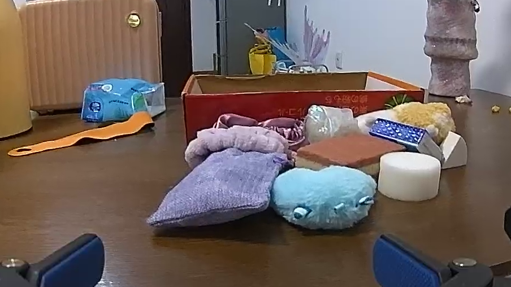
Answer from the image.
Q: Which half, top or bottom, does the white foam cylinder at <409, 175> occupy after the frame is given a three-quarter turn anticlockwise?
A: bottom
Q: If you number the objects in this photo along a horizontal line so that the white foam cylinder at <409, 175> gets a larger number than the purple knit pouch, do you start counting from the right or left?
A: left
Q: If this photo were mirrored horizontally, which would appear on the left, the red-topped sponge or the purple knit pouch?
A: the red-topped sponge
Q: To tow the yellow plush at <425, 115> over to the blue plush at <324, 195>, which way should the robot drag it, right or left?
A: left
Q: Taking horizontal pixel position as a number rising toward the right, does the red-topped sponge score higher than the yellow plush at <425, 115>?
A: no
